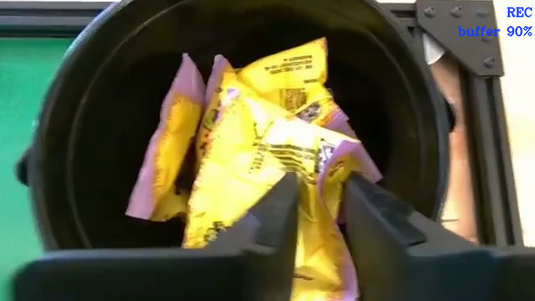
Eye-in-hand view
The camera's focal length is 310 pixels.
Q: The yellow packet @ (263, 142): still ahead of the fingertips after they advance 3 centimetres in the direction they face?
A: no
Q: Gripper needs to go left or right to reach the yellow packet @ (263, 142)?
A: left
